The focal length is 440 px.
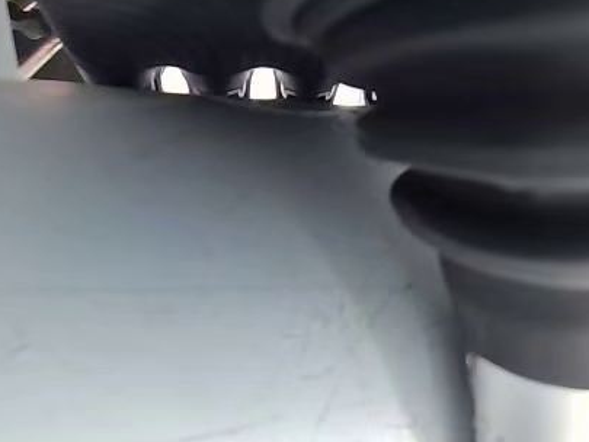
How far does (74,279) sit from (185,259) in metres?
0.017

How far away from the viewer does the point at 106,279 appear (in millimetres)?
69

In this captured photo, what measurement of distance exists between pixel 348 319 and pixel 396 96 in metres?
0.038

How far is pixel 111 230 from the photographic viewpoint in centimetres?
7.1

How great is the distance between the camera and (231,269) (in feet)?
0.241

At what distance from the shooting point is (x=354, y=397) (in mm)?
76

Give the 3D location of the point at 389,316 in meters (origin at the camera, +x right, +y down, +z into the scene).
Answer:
(0.017, 0.017, 0.079)

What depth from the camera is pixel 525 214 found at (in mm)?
57

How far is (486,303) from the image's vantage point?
63mm

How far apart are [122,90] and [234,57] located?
23 millimetres

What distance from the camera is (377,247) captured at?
81 mm

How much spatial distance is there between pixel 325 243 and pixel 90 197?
1.59 inches

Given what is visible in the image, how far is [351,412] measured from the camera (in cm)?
7.6

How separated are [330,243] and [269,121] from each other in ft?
0.085

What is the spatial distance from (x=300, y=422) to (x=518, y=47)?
63 millimetres

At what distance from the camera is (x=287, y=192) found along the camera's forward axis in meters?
0.079

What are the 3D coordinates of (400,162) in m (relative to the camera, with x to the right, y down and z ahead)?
(0.015, -0.008, 0.063)

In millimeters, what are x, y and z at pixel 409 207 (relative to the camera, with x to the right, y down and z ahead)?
(18, -2, 68)
